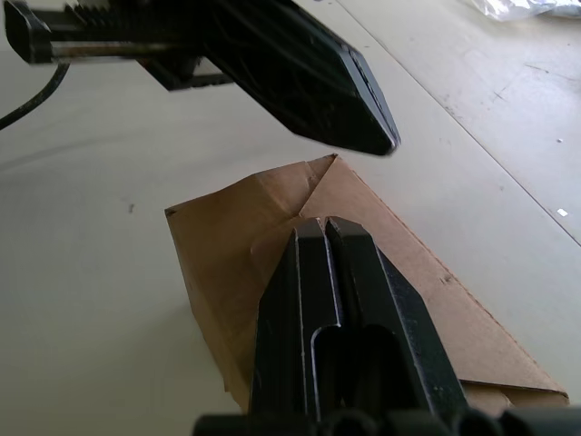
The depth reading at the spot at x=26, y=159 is 203 mm.
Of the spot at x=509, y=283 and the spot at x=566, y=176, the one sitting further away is the spot at x=566, y=176.
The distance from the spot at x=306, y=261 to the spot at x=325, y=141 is 48 mm.
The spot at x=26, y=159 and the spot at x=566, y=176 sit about 327 mm from each other.
